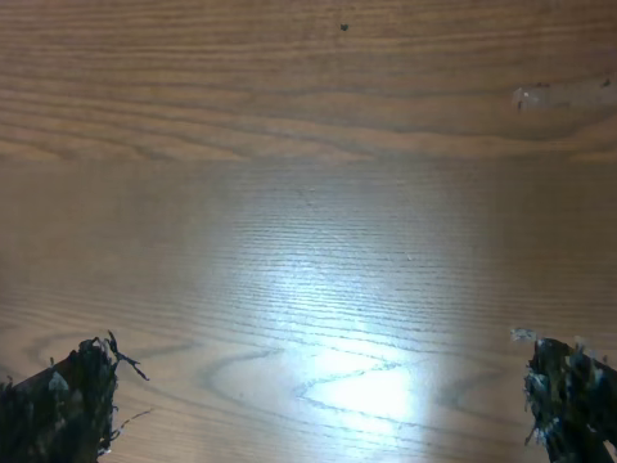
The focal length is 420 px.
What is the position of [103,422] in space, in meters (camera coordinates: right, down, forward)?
(-0.046, 0.043, 0.093)

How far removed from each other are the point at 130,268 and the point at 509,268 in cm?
34.0

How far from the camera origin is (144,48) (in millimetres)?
340

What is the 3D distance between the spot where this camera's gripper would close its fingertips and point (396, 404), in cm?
32.5

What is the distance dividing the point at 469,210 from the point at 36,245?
414 mm

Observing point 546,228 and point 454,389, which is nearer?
point 546,228

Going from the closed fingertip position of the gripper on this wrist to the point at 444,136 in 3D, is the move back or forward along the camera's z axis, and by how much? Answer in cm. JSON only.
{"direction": "forward", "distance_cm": 21.5}

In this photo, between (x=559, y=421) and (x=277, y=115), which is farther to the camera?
(x=277, y=115)

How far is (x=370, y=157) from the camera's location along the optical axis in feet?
1.07

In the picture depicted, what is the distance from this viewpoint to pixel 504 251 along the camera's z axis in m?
0.32

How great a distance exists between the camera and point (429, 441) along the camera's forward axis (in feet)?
1.27

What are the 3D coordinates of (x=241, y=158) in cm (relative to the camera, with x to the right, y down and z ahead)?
(-5.6, -6.1, 34.9)

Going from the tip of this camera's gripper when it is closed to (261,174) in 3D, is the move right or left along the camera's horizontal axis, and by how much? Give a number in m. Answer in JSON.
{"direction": "left", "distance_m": 0.039}

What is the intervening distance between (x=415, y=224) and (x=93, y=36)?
1.015 ft

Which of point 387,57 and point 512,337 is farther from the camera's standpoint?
point 512,337

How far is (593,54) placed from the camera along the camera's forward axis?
0.28 meters

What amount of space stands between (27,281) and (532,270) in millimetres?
484

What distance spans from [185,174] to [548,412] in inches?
13.01

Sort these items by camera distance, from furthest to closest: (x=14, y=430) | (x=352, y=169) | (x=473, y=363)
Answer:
(x=473, y=363)
(x=352, y=169)
(x=14, y=430)

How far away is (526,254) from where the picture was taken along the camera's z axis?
1.052ft

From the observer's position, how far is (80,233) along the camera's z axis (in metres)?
0.41

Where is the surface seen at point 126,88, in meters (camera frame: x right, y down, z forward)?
(-0.154, -0.122, 0.353)

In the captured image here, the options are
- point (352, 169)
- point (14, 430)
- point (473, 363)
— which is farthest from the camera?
point (473, 363)

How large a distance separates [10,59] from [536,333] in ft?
1.67

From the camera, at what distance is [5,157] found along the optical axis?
400 mm

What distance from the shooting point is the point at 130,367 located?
44.1 cm

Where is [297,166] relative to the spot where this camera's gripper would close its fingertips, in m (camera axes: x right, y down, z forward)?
(-0.009, -0.087, 0.246)
